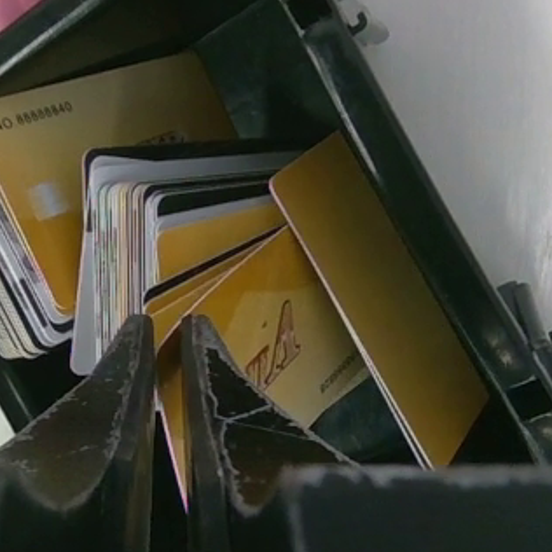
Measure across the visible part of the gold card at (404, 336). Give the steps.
Real size: about 8.1 cm
Edges: (304, 155), (462, 441)
Size in the image = sqrt((462 - 304)^2 + (441 - 155)^2) = 327 px
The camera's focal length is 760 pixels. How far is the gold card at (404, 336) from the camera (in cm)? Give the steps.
Distance from the camera = focal length * real size / size in the image = 760 * 8.1 / 327 = 18.8 cm
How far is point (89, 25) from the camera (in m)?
0.17
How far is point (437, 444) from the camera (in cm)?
18.1
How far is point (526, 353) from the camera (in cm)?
15.1
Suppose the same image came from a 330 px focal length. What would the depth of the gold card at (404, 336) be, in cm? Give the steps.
Distance from the camera = focal length * real size / size in the image = 330 * 8.1 / 327 = 8.2 cm
